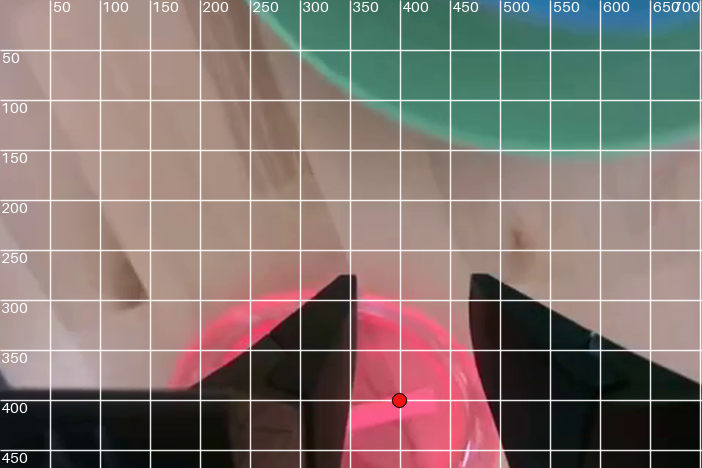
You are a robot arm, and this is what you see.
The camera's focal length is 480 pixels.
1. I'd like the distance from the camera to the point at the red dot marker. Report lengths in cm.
Depth: 23.0 centimeters.
